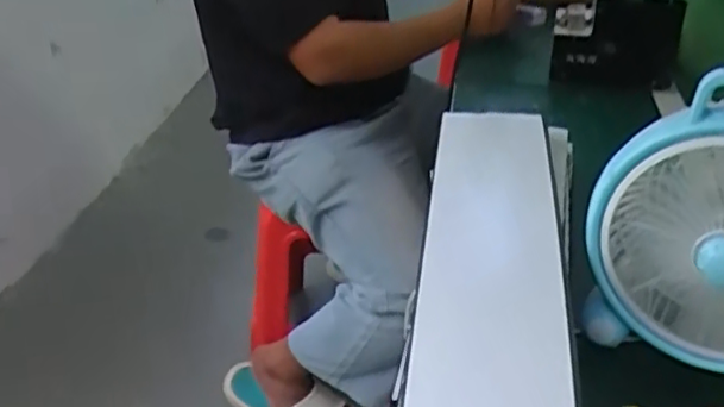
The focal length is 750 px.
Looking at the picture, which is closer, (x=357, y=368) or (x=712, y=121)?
(x=712, y=121)

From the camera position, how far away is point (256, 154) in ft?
4.370

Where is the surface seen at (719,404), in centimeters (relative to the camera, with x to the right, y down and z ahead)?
(28.2, 15.8, 58.8)

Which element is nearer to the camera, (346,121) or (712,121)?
(712,121)

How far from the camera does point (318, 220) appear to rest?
1.291 m

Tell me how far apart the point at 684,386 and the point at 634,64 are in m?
0.639

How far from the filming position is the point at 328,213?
126.2cm

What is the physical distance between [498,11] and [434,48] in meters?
0.154

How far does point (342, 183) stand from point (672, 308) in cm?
69.9

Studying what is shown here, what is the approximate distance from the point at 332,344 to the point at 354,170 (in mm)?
294

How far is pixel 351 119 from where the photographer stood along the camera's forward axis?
1375 millimetres

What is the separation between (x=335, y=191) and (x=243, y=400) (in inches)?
20.18

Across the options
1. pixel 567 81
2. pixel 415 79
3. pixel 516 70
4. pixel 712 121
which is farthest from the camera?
pixel 415 79

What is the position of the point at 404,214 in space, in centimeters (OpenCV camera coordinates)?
(7.5, 1.9, 130.4)

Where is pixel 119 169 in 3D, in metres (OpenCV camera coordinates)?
(-0.703, -0.099, 2.186)

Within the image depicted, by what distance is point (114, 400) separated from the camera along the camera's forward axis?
1529 mm

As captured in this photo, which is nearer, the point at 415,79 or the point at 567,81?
the point at 567,81

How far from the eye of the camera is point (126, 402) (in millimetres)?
1529

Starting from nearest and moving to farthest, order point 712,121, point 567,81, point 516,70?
point 712,121 → point 567,81 → point 516,70

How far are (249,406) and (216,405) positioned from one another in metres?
0.068

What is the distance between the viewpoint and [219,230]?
203.8cm

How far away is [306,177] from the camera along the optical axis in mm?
1269

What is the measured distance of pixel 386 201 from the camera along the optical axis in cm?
129.7
